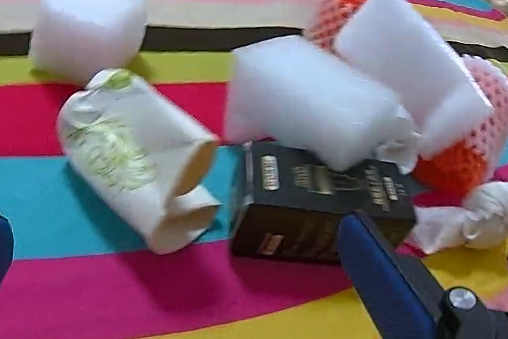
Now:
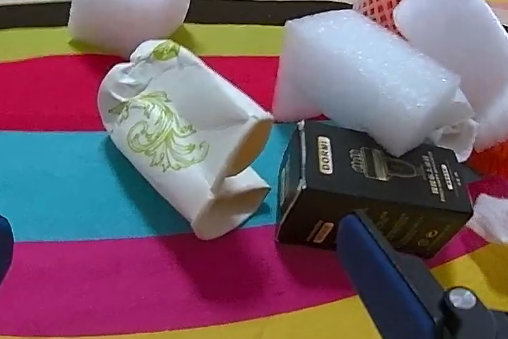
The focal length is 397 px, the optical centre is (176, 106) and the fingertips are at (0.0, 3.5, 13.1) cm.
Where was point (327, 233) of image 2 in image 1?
[276, 245]
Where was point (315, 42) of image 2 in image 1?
[258, 67]
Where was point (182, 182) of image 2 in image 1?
[135, 201]
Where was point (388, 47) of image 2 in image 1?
[329, 69]
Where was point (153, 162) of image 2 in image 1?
[109, 183]
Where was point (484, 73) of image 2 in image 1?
[425, 90]
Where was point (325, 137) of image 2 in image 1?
[271, 156]
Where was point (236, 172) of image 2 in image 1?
[185, 190]
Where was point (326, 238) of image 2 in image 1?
[276, 250]
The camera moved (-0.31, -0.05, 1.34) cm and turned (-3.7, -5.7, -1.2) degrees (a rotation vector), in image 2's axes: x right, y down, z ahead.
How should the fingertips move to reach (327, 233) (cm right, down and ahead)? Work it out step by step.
Match in image 1: (276, 245)
Lens distortion: too large to triangulate
Depth ≈ 15.2 cm
Right of the camera ≈ 6.3 cm
Down from the camera ≈ 5.3 cm
Offset = (right, down, depth) − fingertips = (6.3, 5.3, 15.2) − (0.0, 3.5, 13.1) = (6.3, 1.8, 2.1) cm
Between the fingers? no
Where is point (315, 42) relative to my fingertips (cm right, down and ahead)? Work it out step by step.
Match in image 1: (258, 67)
Lens distortion: too large to triangulate
Depth ≈ 17.7 cm
Right of the camera ≈ 6.5 cm
Down from the camera ≈ -3.0 cm
Offset = (right, down, depth) − fingertips = (6.5, -3.0, 17.7) − (0.0, 3.5, 13.1) = (6.5, -6.5, 4.6) cm
Between the fingers? no
